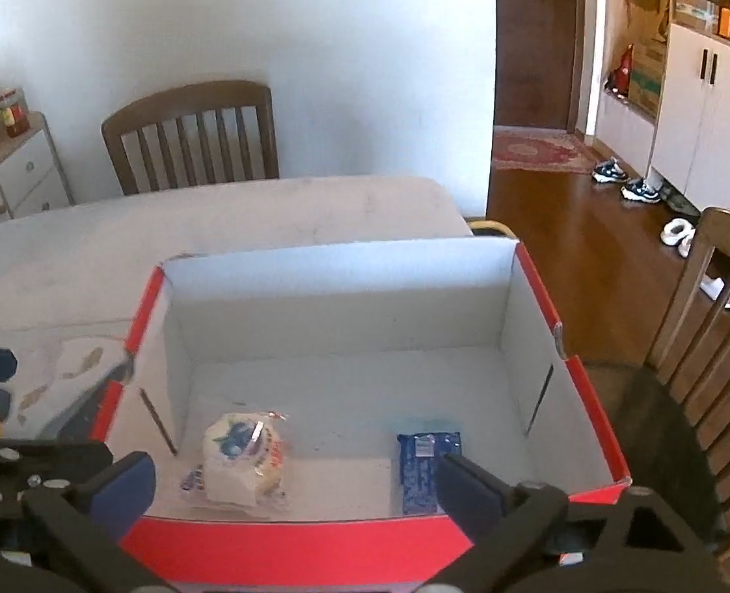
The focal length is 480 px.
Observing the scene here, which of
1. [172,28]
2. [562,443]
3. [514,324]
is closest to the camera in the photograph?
[562,443]

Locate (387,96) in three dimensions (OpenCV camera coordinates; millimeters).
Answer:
(74, -549, 1256)

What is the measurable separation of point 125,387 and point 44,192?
1244mm

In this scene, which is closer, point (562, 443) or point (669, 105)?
point (562, 443)

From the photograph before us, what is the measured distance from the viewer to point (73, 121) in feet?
3.87

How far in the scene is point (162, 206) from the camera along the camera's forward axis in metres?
0.66

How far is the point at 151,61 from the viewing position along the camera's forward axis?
1116mm

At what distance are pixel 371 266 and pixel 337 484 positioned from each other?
163 millimetres

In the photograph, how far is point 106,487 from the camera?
0.280 ft

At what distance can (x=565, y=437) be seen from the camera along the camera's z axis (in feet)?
0.91

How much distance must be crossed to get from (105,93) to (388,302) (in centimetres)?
121.2

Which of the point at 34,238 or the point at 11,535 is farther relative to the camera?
the point at 34,238

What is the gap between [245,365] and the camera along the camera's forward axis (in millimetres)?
412

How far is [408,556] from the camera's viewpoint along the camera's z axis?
229mm

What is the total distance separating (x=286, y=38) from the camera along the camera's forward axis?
1130 millimetres

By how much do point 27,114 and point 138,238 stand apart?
99.9 cm

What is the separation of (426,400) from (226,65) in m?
1.13

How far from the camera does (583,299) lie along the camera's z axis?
1.68 meters

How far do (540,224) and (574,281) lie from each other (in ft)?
1.32

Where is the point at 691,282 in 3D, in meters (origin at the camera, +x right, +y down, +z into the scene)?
(0.570, -0.040, 0.705)

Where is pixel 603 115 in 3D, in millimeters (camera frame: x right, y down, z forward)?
(1492, -1132, 2594)

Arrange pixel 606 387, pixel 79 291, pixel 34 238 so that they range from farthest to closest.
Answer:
pixel 606 387 → pixel 34 238 → pixel 79 291

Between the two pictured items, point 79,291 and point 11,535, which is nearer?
point 11,535
